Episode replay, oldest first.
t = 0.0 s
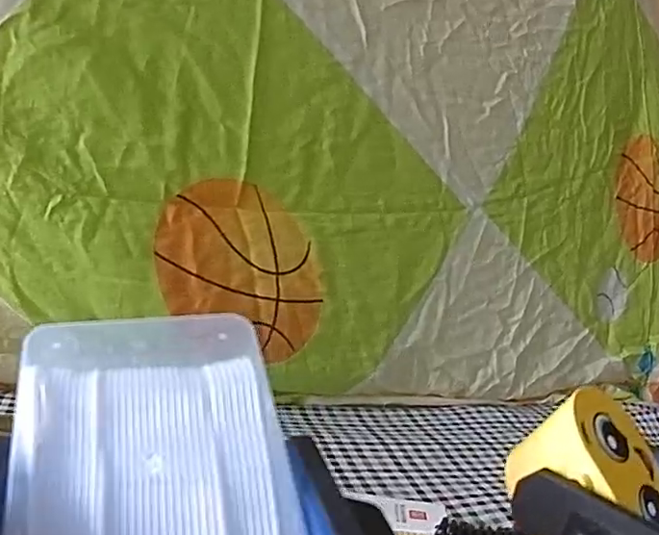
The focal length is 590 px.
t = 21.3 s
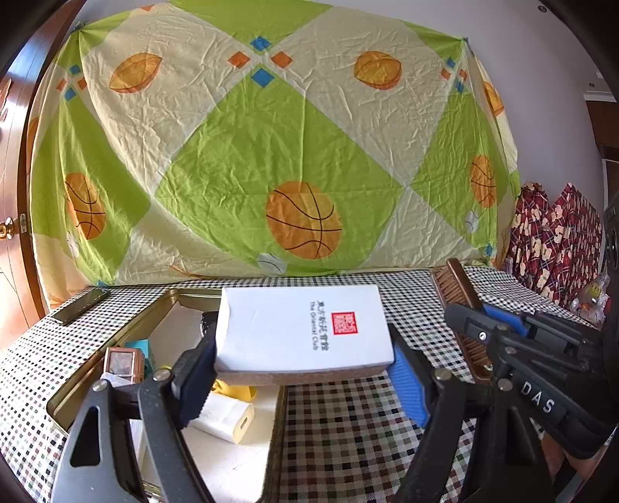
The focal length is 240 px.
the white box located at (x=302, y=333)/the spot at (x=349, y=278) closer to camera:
The white box located at (x=302, y=333).
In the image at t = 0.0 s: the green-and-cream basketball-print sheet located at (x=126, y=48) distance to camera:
17 inches.
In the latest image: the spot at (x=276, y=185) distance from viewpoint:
17 inches.
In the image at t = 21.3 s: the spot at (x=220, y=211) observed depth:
17 inches.
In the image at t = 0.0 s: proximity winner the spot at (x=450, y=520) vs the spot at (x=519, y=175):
The spot at (x=450, y=520).
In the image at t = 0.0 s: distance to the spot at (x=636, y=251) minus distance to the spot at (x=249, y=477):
23 inches.
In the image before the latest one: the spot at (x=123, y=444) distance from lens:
4 inches.
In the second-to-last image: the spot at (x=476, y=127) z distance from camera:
23 inches.
